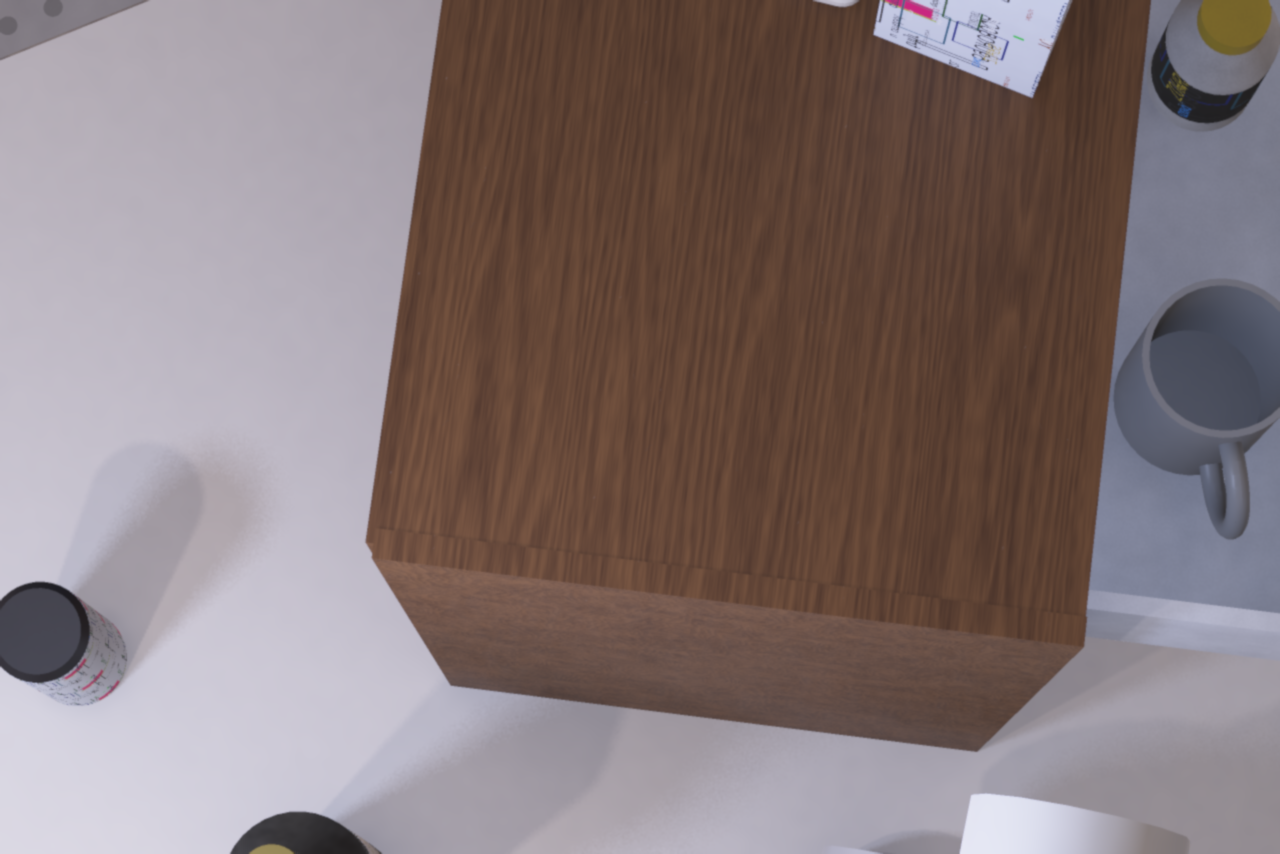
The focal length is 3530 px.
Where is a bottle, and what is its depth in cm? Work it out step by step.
Position in the image: (1212, 61)
Edges: (1163, 33), (1260, 82)
Span in pixels = sqrt((1260 - 1163)^2 + (82 - 33)^2) = 109 px
True span ≈ 4.7 cm
Depth = focal length * true span / span in pixels = 3530 * 4.7 / 109 = 152.2 cm
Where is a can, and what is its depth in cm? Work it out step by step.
Position in the image: (59, 644)
Edges: (34, 687), (82, 601)
Span in pixels = sqrt((82 - 34)^2 + (687 - 601)^2) = 98 px
True span ≈ 5.1 cm
Depth = focal length * true span / span in pixels = 3530 * 5.1 / 98 = 183.7 cm
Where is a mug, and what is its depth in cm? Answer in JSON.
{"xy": [1208, 387], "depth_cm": 157.8}
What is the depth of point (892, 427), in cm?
145.6
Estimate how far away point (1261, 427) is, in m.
1.479
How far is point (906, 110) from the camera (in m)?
1.479
